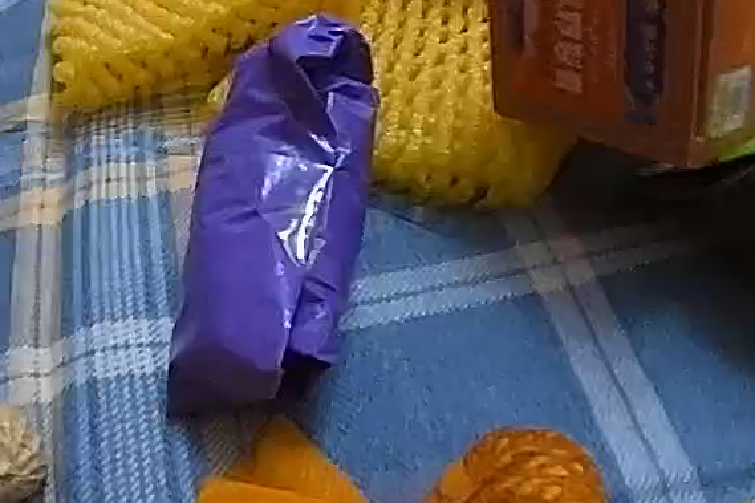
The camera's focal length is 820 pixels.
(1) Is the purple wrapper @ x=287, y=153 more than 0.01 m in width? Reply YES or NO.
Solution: YES
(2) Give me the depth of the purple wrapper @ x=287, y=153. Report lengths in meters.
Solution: 0.143 m
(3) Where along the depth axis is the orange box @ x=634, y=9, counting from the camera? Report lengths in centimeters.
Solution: 13.0 cm
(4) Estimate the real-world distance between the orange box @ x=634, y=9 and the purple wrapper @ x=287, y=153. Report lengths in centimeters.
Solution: 6.7 cm
